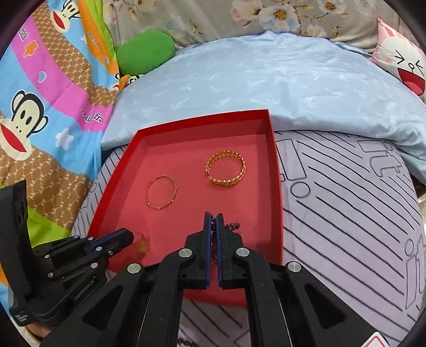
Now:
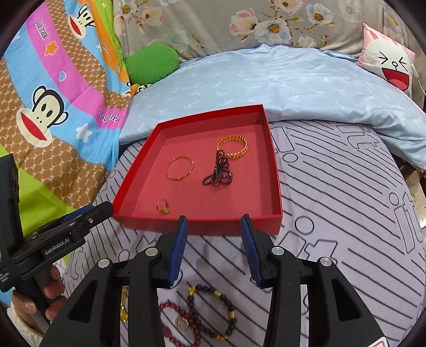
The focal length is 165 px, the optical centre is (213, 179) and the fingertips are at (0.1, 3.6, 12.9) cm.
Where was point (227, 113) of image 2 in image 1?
[223, 118]
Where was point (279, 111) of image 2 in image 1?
[289, 119]
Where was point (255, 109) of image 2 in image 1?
[258, 116]
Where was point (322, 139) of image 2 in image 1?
[341, 161]
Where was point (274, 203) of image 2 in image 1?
[275, 259]
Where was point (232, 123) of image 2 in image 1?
[229, 131]
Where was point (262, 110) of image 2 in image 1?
[267, 116]
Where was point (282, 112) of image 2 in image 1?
[293, 120]
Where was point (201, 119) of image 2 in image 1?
[190, 125]
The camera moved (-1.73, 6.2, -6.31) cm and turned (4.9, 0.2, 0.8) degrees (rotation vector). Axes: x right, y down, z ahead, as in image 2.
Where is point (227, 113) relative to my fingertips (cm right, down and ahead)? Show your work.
Same point in image 1: (223, 118)
Lens distortion: too large to triangulate
Depth ≈ 31.5 cm
Right of the camera ≈ 2.7 cm
Down from the camera ≈ -13.5 cm
From the fingertips = (right, down, depth) − fingertips = (2.7, -13.5, 31.5) − (0.1, 3.6, 12.9) = (2.6, -17.1, 18.6) cm
Is that point where the fingertips would close? no
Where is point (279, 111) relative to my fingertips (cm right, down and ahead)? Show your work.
Same point in image 1: (289, 119)
Lens distortion: too large to triangulate
Depth ≈ 29.1 cm
Right of the camera ≈ 13.1 cm
Down from the camera ≈ -13.6 cm
From the fingertips = (right, down, depth) − fingertips = (13.1, -13.6, 29.1) − (0.1, 3.6, 12.9) = (13.0, -17.2, 16.2) cm
Is that point where the fingertips would close? no
